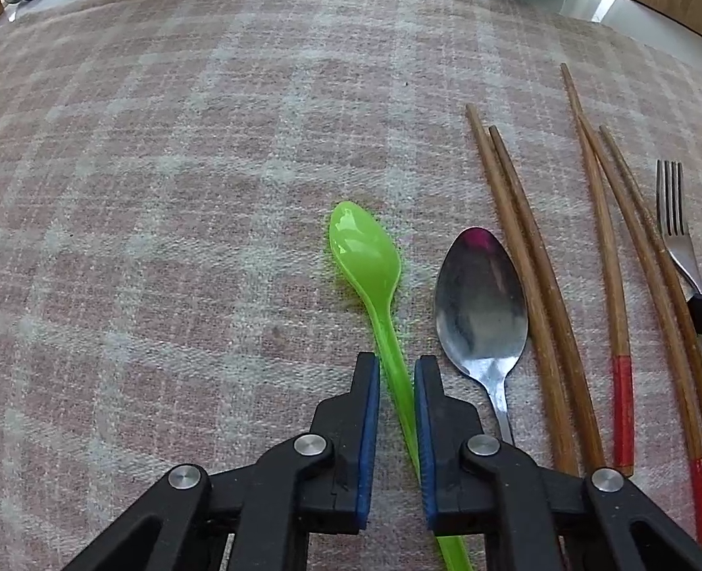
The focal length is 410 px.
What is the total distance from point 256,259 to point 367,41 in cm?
13.7

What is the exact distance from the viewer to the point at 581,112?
17.6cm

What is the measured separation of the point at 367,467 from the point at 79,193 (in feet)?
0.538

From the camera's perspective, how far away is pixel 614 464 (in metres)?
0.114

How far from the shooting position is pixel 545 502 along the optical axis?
0.059m

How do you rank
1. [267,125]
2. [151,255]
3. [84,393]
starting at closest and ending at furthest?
[84,393] → [151,255] → [267,125]

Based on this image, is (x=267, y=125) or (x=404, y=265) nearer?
(x=404, y=265)

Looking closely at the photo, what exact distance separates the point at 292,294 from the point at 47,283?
0.107 m

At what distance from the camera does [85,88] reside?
175 millimetres

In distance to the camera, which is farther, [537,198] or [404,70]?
[404,70]

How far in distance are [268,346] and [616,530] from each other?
0.362 feet

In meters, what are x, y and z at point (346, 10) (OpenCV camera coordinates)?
(-0.007, -0.162, 0.201)

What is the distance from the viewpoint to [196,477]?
0.070 m

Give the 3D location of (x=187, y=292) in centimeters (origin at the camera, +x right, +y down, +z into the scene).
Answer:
(-5.8, 0.3, 13.6)

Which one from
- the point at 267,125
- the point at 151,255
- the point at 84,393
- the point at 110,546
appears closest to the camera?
the point at 110,546

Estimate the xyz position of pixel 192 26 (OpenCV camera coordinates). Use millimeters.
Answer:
(-100, -151, 194)

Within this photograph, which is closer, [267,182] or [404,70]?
[267,182]

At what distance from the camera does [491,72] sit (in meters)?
0.186

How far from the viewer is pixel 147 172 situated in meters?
0.154

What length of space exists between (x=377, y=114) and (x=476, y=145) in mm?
46

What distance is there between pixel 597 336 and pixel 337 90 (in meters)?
0.156

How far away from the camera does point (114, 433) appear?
4.58 inches

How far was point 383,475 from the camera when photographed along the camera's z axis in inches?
4.59
